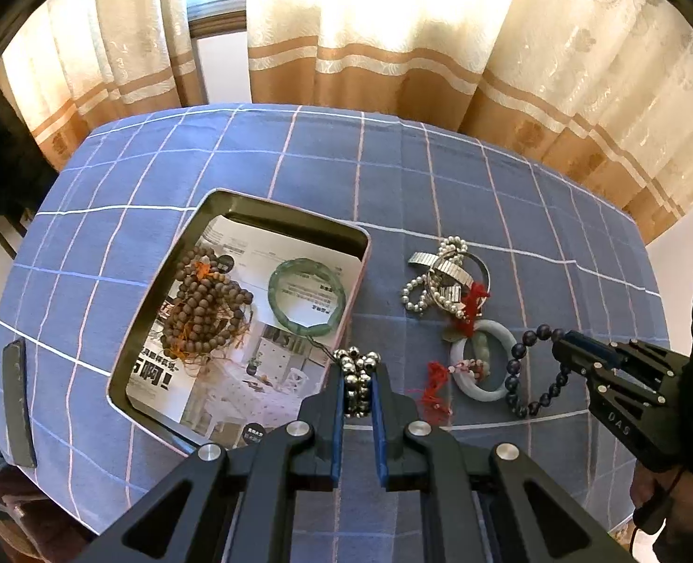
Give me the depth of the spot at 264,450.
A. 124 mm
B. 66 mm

B.

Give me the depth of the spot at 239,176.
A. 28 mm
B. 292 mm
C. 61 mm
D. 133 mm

B.

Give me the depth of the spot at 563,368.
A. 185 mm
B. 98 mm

A.

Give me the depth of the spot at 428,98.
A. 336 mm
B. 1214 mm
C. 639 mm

C.

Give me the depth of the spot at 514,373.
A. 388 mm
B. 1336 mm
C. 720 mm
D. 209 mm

D.

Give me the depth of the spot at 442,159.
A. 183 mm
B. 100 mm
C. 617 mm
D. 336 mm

D.

